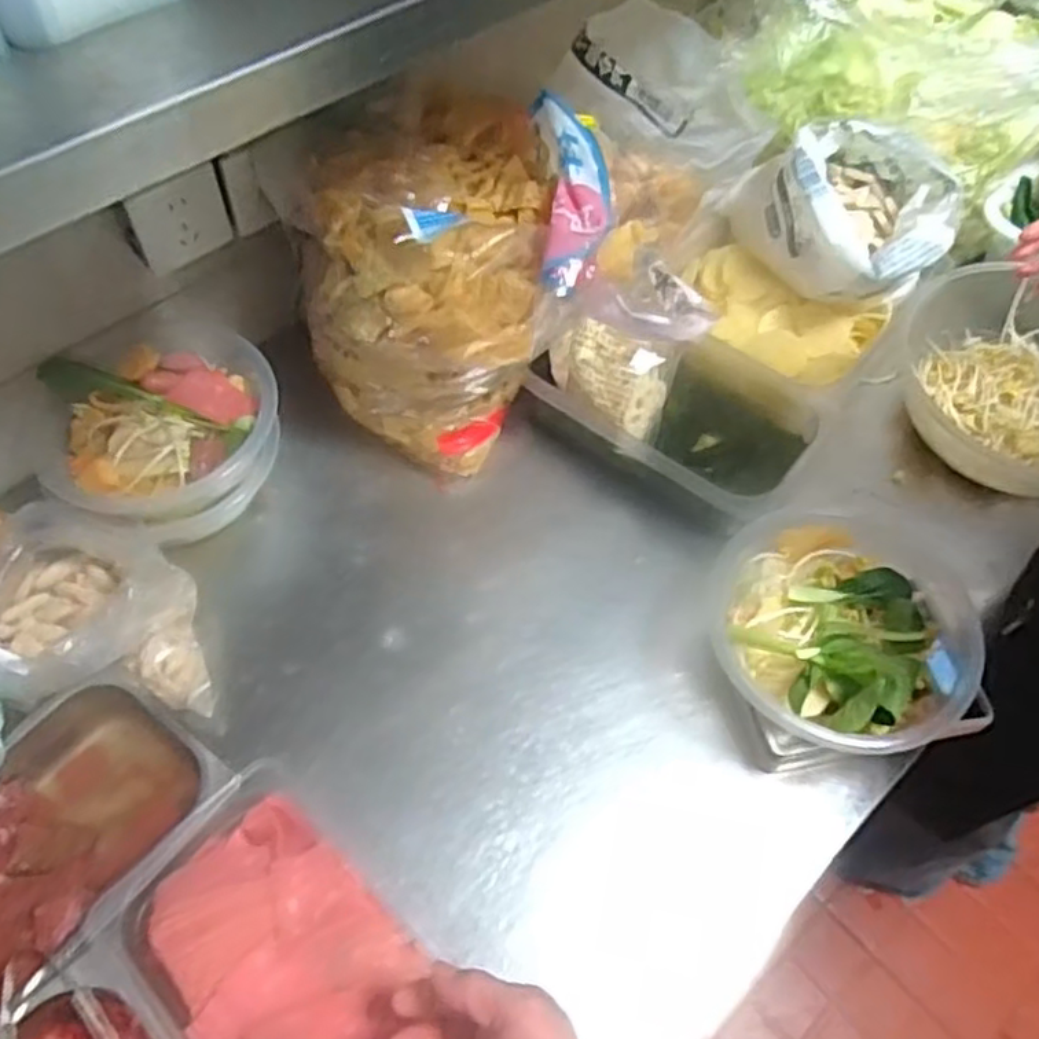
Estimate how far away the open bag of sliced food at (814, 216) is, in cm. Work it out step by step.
Edge pixels: (726, 211), (962, 211)
Physical size ≈ 25.7 cm
Apparent size = 962 - 726 = 236 px
Focal length ≈ 860 px
Depth = focal length · physical size / apparent size = 860 · 25.7 / 236 = 93.7 cm
